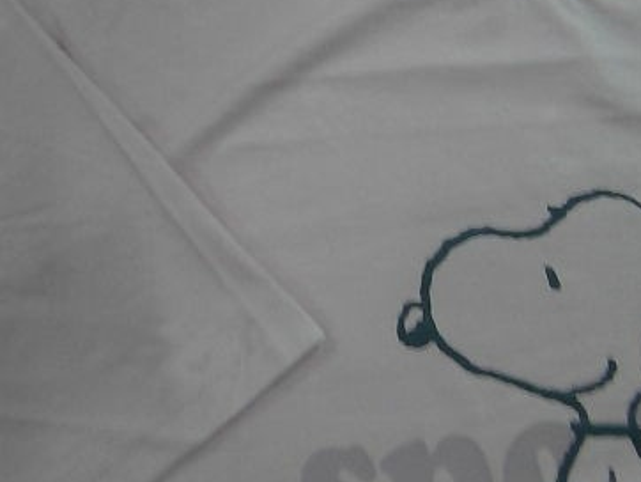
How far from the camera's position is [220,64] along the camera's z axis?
0.295 meters

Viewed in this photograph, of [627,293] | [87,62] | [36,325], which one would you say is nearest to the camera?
[36,325]

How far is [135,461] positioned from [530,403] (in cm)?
13.3

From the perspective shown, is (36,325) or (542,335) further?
(542,335)

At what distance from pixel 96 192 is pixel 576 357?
0.573 feet

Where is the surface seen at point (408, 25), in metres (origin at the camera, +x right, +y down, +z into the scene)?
(0.034, -0.083, 0.317)

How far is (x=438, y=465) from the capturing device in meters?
0.280

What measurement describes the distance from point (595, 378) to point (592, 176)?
0.074 metres

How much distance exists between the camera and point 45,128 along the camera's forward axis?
0.901 feet

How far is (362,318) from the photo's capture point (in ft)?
0.934

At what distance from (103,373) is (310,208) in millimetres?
89

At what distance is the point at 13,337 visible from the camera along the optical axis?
25.7cm

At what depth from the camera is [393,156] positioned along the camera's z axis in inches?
11.83

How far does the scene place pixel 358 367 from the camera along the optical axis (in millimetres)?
281

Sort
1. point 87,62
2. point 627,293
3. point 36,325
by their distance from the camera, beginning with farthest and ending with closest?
point 627,293 → point 87,62 → point 36,325

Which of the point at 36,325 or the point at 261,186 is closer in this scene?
the point at 36,325

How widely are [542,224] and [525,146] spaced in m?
0.030

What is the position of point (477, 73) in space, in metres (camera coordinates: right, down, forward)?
(0.059, -0.064, 0.318)

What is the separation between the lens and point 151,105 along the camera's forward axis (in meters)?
0.285

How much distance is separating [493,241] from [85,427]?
154 mm

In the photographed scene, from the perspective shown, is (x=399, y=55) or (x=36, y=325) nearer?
(x=36, y=325)

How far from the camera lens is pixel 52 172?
0.272 m

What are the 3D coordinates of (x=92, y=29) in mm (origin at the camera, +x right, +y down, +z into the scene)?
(-82, -77, 287)
